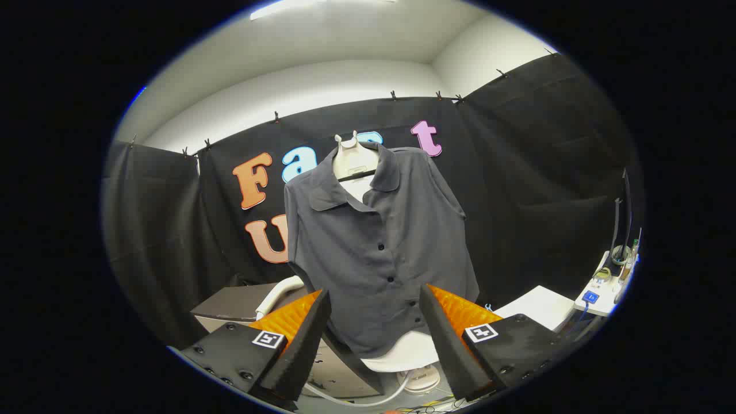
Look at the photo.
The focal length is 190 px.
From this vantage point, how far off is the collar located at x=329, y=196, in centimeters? The collar located at x=329, y=196 sits about 45.0 centimeters away.
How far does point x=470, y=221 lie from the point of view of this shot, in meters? That's 1.137 meters.
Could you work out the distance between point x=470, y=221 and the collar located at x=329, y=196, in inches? Roughly 40.3 inches.
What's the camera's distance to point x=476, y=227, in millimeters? The camera is 1127 millimeters from point x=476, y=227.
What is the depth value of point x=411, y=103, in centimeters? Its depth is about 112.7 centimeters.
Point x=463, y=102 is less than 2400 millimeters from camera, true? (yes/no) Yes.
